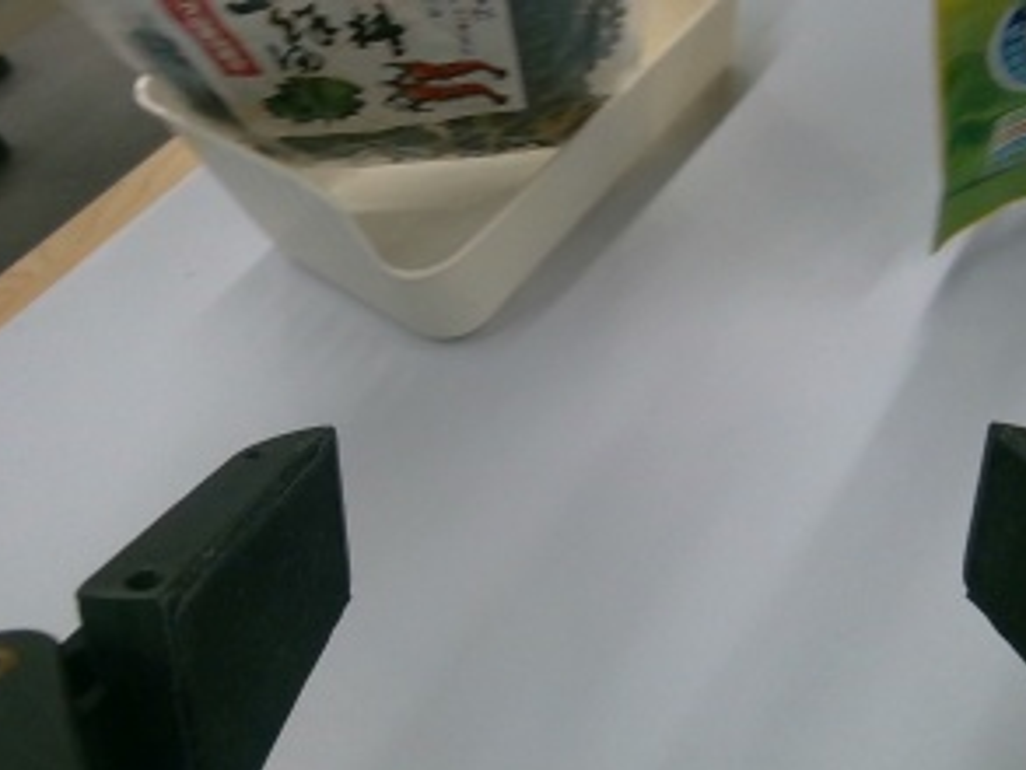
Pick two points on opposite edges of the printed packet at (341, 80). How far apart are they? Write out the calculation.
Real size ~ 14.9 cm
Opposite edges: (162, 80), (607, 80)
Apparent size = 607 - 162 = 445 px
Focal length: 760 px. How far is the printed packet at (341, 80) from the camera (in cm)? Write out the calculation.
Depth = focal length * real size / apparent size = 760 * 14.9 / 445 = 25.4 cm
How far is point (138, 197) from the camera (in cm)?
43.0
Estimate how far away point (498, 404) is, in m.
0.291
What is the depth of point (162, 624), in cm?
6.3
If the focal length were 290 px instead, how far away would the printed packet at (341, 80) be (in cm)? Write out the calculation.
Depth = focal length * real size / apparent size = 290 * 14.9 / 445 = 9.7 cm
